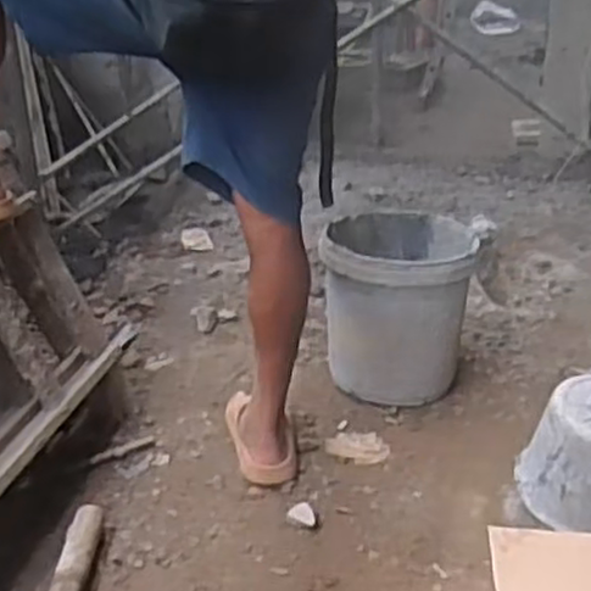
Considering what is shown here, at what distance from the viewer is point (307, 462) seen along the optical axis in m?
1.54

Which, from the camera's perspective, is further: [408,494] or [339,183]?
[339,183]

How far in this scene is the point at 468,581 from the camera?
4.169 feet

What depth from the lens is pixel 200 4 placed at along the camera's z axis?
1089 millimetres

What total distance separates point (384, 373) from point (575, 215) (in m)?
1.18

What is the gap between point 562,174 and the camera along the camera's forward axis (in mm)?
2818

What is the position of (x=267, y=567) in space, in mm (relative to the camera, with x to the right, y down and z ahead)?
(-44, 408, 1313)

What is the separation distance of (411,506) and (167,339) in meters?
0.75

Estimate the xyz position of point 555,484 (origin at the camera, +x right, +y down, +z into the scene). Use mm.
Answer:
(398, 289, 1360)

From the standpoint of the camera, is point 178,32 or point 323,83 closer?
point 178,32

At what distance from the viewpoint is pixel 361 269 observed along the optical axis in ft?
5.19

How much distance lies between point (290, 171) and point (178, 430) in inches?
22.31

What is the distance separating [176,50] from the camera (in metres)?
1.19

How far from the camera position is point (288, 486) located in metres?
1.48

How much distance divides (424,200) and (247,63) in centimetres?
146.7

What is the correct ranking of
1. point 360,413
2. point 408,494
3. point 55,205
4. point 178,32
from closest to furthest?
point 178,32, point 408,494, point 360,413, point 55,205

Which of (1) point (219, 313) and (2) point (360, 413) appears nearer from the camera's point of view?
(2) point (360, 413)

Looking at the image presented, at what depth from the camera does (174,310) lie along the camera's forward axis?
2.03m

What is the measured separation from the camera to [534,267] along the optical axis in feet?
7.36

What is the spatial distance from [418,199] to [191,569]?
61.81 inches

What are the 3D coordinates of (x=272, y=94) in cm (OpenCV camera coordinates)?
(-3.6, -30.7, 129.0)

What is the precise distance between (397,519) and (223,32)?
80.2 centimetres

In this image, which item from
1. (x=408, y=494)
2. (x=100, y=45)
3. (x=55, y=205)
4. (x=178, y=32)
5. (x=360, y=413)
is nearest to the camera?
(x=178, y=32)
